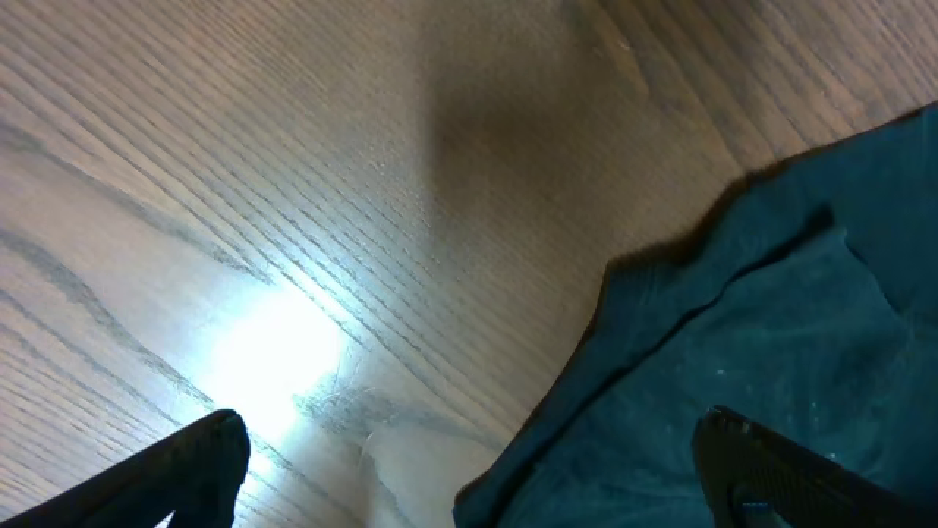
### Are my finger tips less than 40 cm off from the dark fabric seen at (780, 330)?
yes

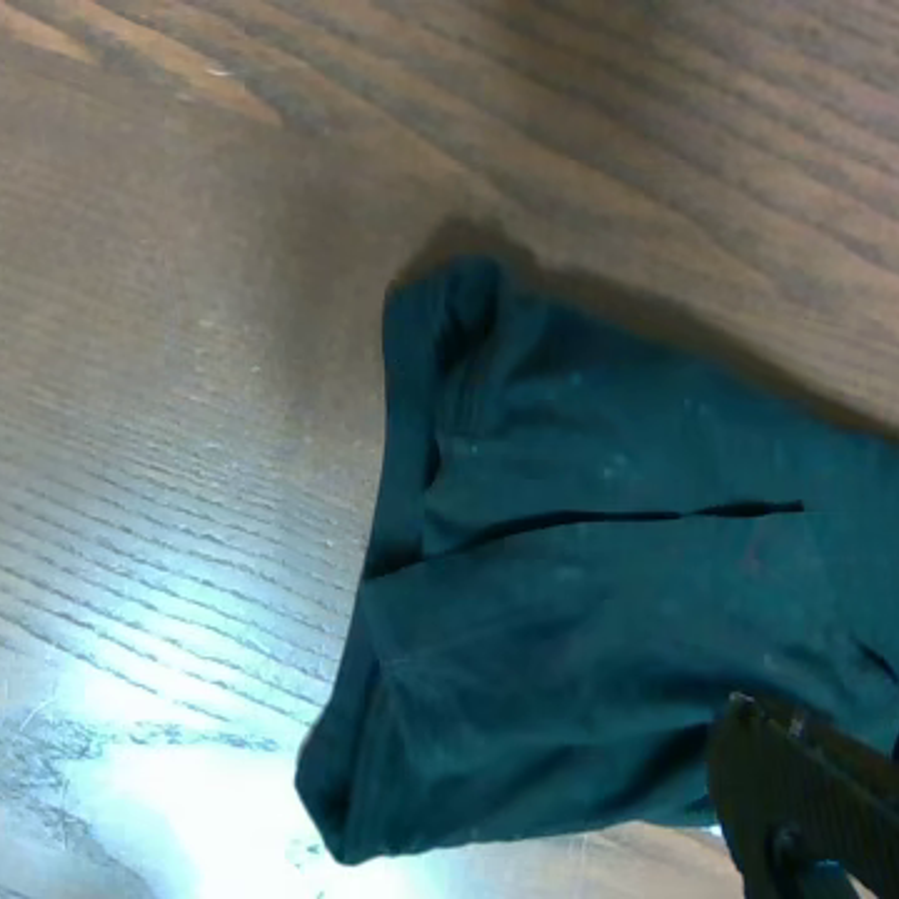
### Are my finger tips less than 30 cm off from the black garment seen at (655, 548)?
yes

